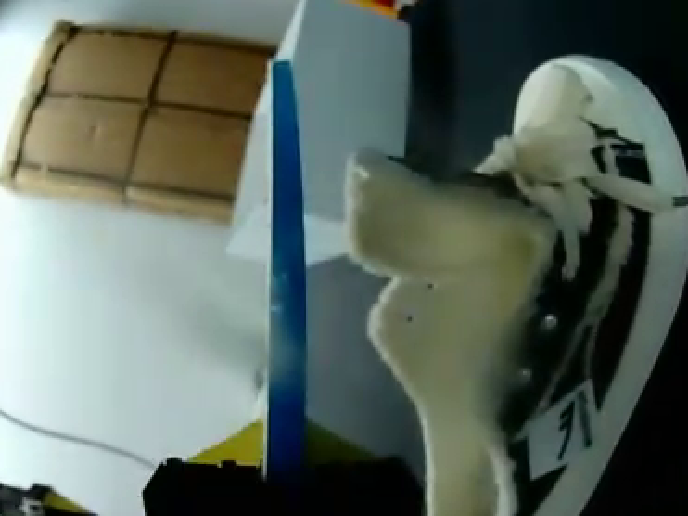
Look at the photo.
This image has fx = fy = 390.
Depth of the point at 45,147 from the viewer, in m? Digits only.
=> 1.18
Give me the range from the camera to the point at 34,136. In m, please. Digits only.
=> 1.16
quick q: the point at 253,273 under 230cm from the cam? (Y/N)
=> Y
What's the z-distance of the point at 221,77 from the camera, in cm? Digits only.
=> 145
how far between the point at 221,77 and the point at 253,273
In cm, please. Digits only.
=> 83
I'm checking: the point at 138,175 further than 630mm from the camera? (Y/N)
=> Y
